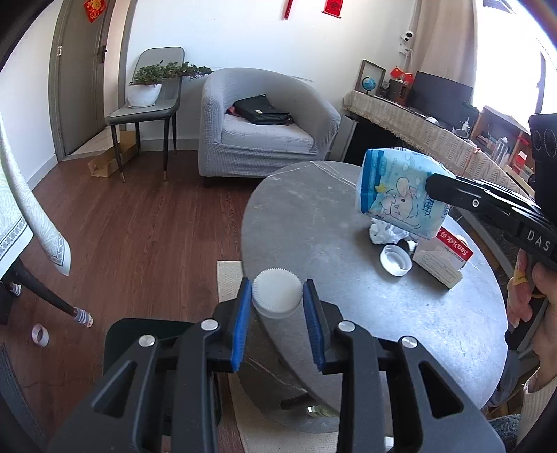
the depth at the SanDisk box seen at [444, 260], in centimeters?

19.8 cm.

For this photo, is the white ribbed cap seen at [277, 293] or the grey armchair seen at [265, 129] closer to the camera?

The white ribbed cap.

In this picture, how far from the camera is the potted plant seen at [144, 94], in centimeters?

82.8 cm.

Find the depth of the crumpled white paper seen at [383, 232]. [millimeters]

218 mm.

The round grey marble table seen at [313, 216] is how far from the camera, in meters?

0.252 m.

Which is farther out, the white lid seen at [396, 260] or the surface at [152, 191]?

The surface at [152, 191].

